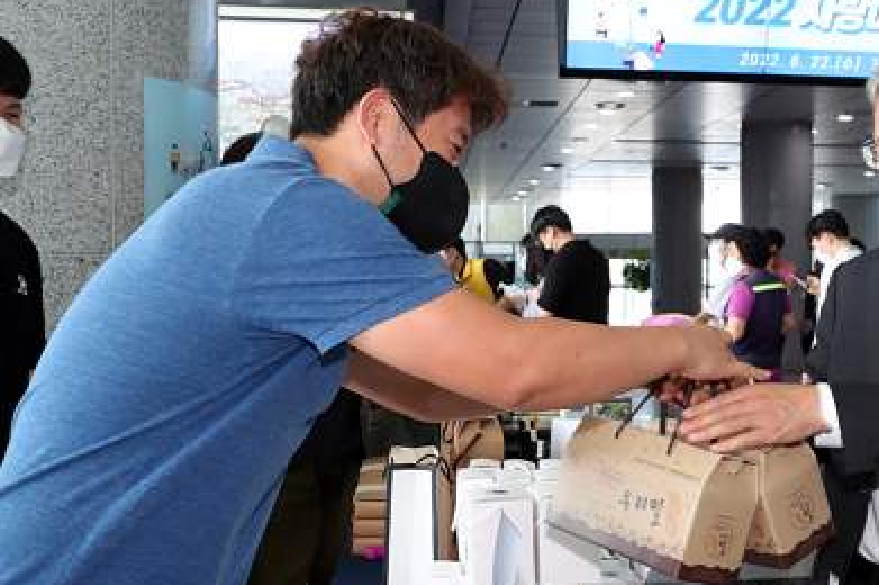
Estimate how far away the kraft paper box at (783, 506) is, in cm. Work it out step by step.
Endpoints: (793, 444), (789, 568)
Actual size ≈ 20.1 cm
Size in the image = √((793 - 789)² + (568 - 444)²) = 124 px
Focal length ≈ 1090 px
Depth = focal length · actual size / size in the image = 1090 · 20.1 / 124 = 176.7 cm
